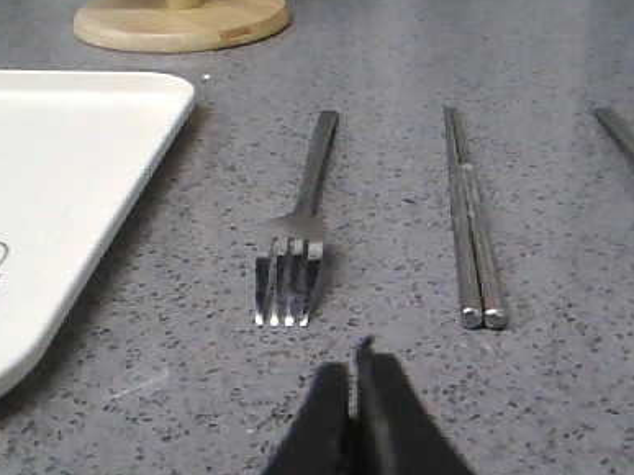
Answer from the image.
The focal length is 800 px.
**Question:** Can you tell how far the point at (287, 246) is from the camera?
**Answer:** approximately 28.7 centimeters

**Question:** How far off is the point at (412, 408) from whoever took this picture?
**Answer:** approximately 9.7 centimeters

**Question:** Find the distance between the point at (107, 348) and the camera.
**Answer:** approximately 25.8 centimeters

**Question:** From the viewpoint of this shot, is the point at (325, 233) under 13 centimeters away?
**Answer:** no

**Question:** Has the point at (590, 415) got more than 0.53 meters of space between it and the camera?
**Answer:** no

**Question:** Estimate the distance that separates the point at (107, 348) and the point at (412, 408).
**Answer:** approximately 17.8 centimeters

